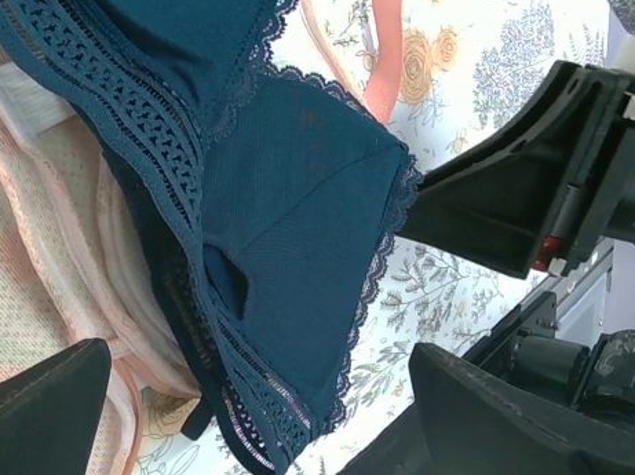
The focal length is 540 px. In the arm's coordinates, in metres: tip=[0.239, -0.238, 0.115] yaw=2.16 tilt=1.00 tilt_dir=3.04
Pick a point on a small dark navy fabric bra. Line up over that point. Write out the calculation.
Small dark navy fabric bra: pixel (269, 193)
Where the gripper would land: (112, 308)
Offset right in the image ≈ 0.055 m
Offset up in the image ≈ 0.043 m
Image right, in the arm's axes = (cos(yaw), sin(yaw)) = (cos(2.16), sin(2.16)) = (-0.556, 0.831)
Image up, in the arm's axes = (-sin(yaw), cos(yaw)) = (-0.831, -0.556)
Move = offset right × image right + offset up × image up = 0.055 × (-0.556, 0.831) + 0.043 × (-0.831, -0.556) = (-0.066, 0.022) m
Target = tip + move = (0.239, -0.238) + (-0.066, 0.022) = (0.173, -0.216) m
Distance to move = √((-0.066)² + 0.022²) = 0.070 m
Lined up before the move (within 0.02 m)? 0.070 ≥ 0.02, so no
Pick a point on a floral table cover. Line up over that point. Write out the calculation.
Floral table cover: pixel (489, 17)
Where the gripper would land: (112, 308)
Offset right in the image ≈ 0.311 m
Offset up in the image ≈ 0.171 m
Image right, in the arm's axes = (cos(yaw), sin(yaw)) = (cos(2.16), sin(2.16)) = (-0.556, 0.831)
Image up, in the arm's axes = (-sin(yaw), cos(yaw)) = (-0.831, -0.556)
Move = offset right × image right + offset up × image up = 0.311 × (-0.556, 0.831) + 0.171 × (-0.831, -0.556) = (-0.315, 0.163) m
Target = tip + move = (0.239, -0.238) + (-0.315, 0.163) = (-0.076, -0.075) m
Distance to move = √((-0.315)² + 0.163²) = 0.355 m
Lined up before the move (within 0.02 m)? 0.355 ≥ 0.02, so no
